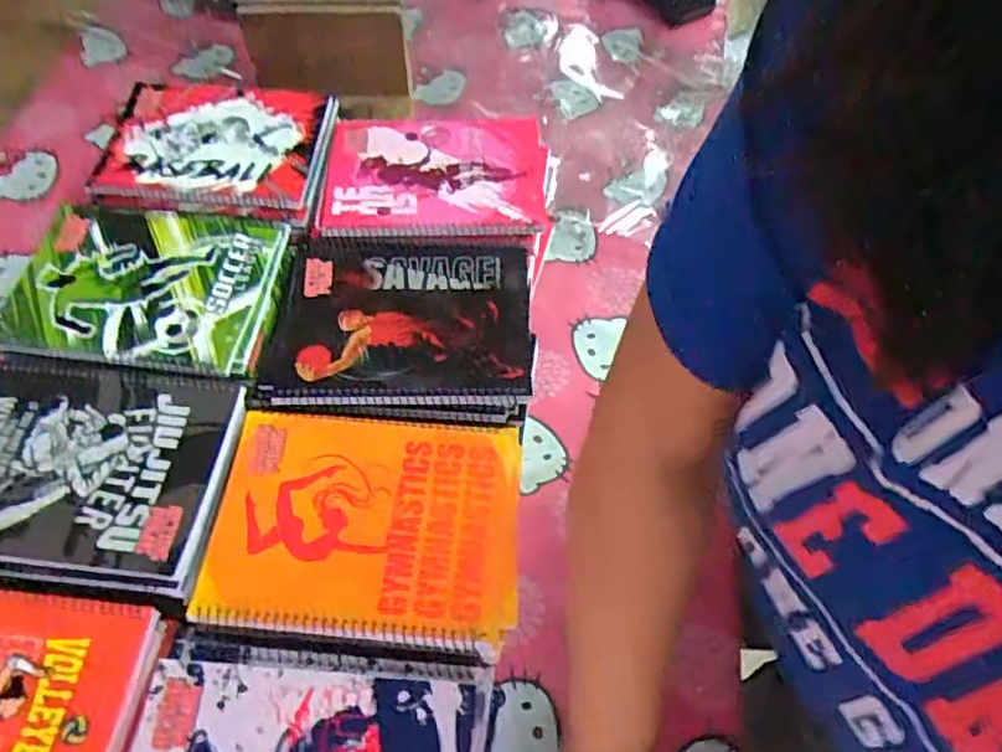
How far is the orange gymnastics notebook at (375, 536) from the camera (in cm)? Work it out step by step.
Edges: (204, 551), (517, 549)
Actual size ≈ 21.9 cm
Size in pixels = √((517 − 204)² + (551 − 549)²) = 313 px
Focal length ≈ 690 px
Distance = focal length × actual size ÷ size in pixels = 690 × 21.9 ÷ 313 = 48.3 cm
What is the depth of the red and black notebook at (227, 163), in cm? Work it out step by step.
Edges: (108, 142), (324, 167)
Actual size ≈ 20.6 cm
Size in pixels = √((324 − 108)² + (167 − 142)²) = 217 px
Distance = focal length × actual size ÷ size in pixels = 690 × 20.6 ÷ 217 = 65.5 cm
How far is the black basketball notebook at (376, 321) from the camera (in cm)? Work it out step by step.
Edges: (262, 348), (533, 348)
Actual size ≈ 22.3 cm
Size in pixels = 533 − 262 = 271 px
Distance = focal length × actual size ÷ size in pixels = 690 × 22.3 ÷ 271 = 56.8 cm
